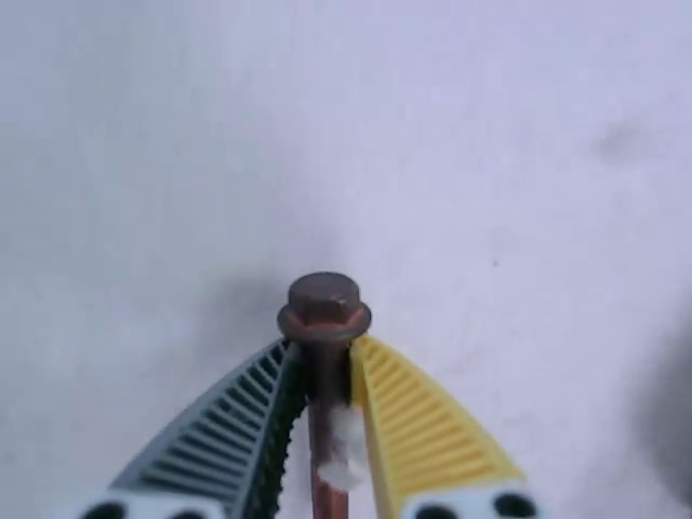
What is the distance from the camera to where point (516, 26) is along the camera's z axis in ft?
0.516

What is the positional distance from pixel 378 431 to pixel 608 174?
120 mm

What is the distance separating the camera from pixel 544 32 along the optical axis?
0.158 metres

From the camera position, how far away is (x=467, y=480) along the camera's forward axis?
0.080m

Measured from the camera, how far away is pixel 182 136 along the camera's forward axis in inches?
5.90

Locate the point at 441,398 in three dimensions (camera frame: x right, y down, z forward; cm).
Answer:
(1.9, 2.8, 9.8)

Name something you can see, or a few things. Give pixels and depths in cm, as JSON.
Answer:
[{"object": "copper-coloured bolt", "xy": [323, 306], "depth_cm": 11.0}]

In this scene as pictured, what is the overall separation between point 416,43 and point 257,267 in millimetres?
87

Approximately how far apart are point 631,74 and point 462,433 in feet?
0.450

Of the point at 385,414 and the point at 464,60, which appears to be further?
the point at 464,60

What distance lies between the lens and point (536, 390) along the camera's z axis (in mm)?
159

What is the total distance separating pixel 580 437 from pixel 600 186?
82 mm

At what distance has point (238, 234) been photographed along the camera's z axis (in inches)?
5.97

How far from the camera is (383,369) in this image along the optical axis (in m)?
0.108

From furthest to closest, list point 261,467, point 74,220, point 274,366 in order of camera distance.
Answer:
point 74,220, point 274,366, point 261,467

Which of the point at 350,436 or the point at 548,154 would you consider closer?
the point at 350,436

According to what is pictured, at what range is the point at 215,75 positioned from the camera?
0.150 meters

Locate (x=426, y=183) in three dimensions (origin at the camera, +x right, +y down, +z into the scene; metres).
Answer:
(0.025, -0.025, 0.156)
